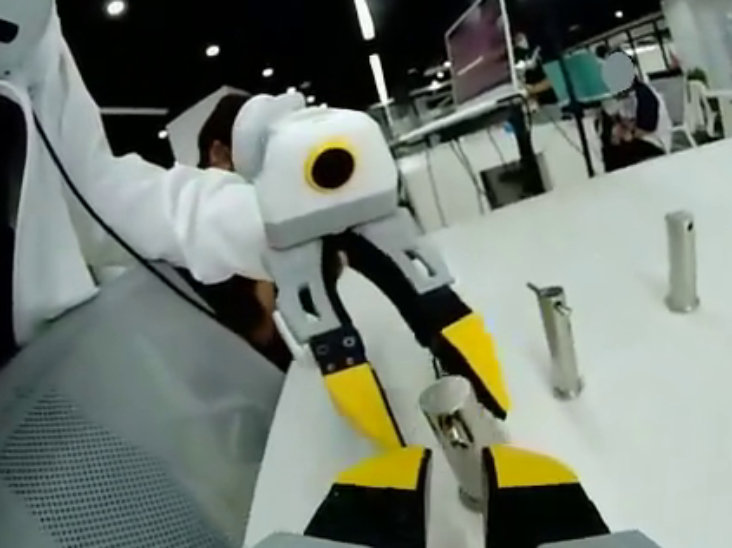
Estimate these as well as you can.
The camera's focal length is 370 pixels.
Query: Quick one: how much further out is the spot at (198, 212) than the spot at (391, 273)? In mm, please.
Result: Estimated 98 mm.
